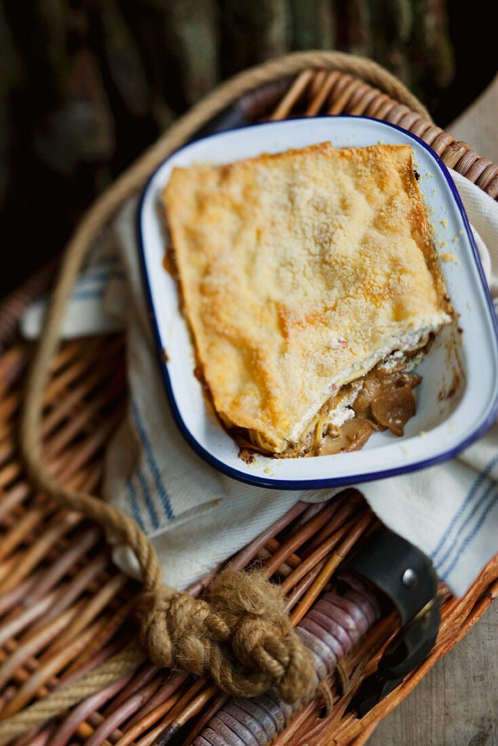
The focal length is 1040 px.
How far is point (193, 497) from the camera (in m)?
0.682
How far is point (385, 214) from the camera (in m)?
0.527
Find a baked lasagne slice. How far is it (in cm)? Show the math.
Position in the image: (307, 290)
Edges: (289, 151), (327, 452)
Apparent size = sqrt((327 - 289)**2 + (452 - 151)**2) = 303 px
Physical size ~ 16.8 cm
Distance from the camera = focal length * physical size / apparent size = 1040 * 16.8 / 303 = 57.7 cm
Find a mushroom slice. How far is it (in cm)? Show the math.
Position in the image: (382, 388)
Edges: (352, 405), (418, 375)
Apparent size = sqrt((418 - 352)**2 + (405 - 375)**2) = 72 px
Physical size ~ 3.9 cm
Distance from the camera = focal length * physical size / apparent size = 1040 * 3.9 / 72 = 56.3 cm
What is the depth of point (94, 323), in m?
0.825
